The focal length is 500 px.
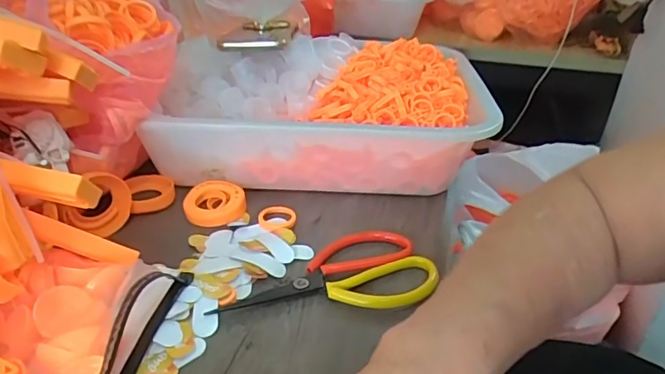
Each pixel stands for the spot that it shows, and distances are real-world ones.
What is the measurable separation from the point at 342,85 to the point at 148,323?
32.2 cm

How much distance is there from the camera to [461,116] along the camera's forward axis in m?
0.506

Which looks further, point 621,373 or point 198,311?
point 621,373

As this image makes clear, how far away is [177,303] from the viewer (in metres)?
0.362

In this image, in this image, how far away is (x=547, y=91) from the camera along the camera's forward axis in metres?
0.976

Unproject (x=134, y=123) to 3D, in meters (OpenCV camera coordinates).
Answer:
(-0.171, -0.055, 0.432)

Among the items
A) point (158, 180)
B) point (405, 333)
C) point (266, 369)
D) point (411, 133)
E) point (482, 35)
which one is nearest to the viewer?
point (405, 333)

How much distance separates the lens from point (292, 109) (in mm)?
537

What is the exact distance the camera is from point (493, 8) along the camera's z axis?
1012 millimetres

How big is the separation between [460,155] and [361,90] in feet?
0.450

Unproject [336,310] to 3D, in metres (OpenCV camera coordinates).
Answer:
(0.003, 0.092, 0.372)

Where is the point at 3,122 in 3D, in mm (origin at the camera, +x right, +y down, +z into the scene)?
(-260, -51, 396)

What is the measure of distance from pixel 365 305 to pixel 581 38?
0.880 meters

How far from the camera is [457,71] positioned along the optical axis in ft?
1.967

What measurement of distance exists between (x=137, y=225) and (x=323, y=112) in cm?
21.9

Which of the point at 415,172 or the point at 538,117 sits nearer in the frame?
the point at 415,172

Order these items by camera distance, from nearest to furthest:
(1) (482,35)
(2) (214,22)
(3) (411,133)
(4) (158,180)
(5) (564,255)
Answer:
(5) (564,255), (3) (411,133), (4) (158,180), (2) (214,22), (1) (482,35)

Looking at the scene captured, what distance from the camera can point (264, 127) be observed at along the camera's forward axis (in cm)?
43.9

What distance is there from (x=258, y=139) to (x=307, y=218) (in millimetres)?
89

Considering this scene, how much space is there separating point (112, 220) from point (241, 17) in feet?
0.992

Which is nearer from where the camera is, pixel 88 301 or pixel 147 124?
pixel 88 301

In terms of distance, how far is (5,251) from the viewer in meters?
0.311

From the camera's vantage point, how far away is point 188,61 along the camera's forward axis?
21.70 inches
